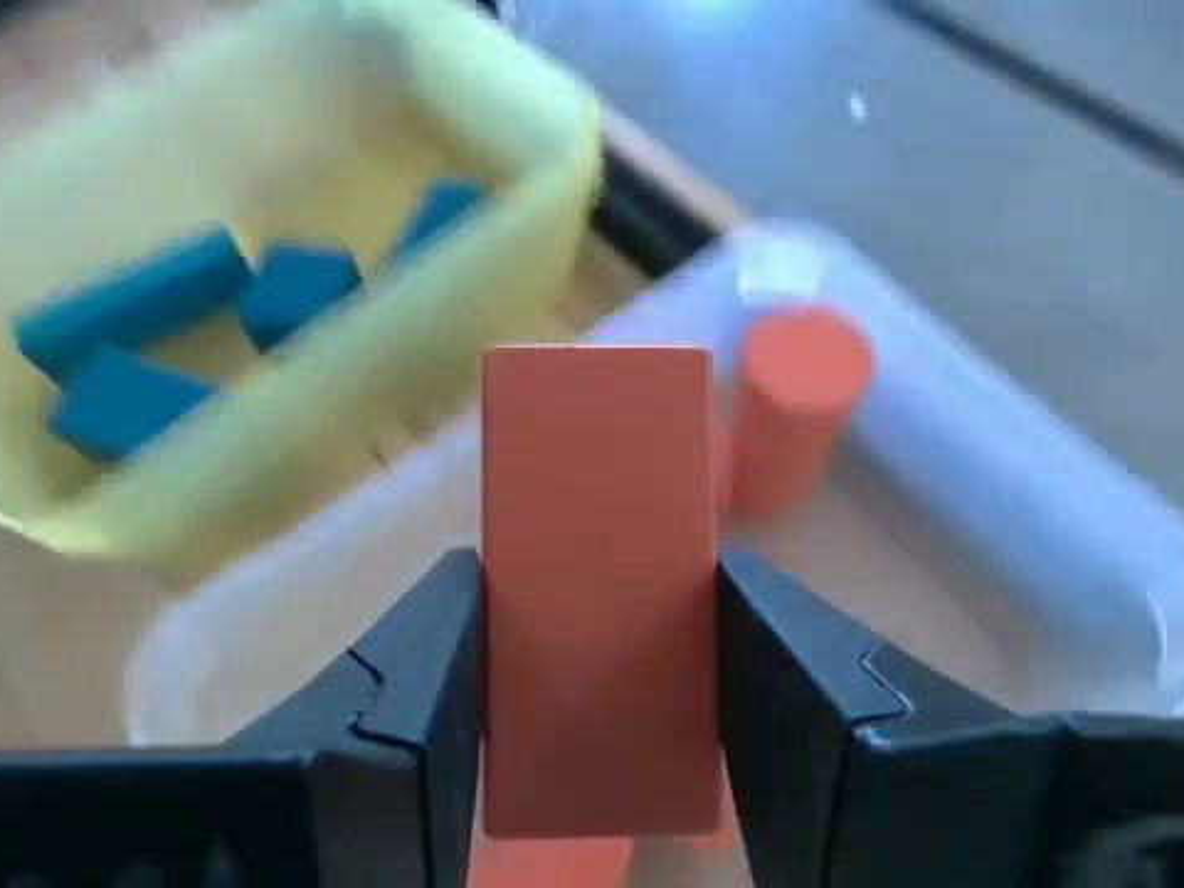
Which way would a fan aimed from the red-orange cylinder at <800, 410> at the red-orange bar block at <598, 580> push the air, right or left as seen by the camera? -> left
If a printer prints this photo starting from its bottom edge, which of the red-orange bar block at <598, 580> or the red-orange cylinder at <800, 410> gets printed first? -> the red-orange bar block
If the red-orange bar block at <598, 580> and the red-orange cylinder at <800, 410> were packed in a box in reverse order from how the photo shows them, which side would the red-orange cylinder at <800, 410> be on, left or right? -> left
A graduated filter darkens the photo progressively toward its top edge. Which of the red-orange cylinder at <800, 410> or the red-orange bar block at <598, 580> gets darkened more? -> the red-orange cylinder
